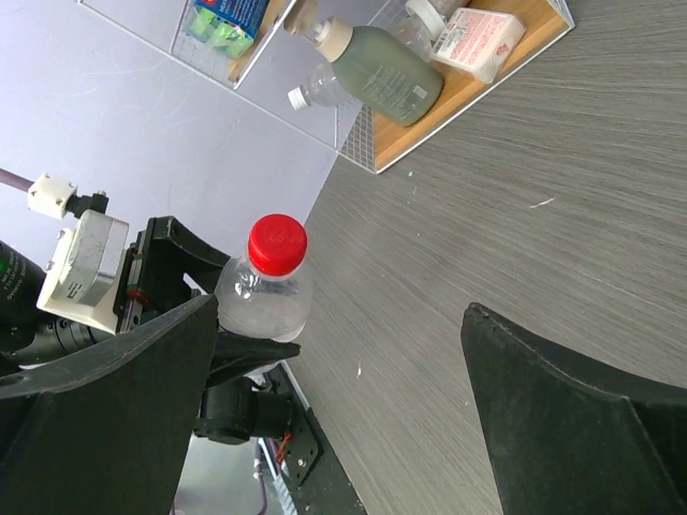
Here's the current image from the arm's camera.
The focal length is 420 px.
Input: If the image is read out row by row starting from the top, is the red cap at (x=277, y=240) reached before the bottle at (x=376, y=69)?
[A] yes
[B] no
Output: [B] no
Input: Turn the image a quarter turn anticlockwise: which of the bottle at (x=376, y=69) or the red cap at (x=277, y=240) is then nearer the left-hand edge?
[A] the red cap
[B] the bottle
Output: [B] the bottle
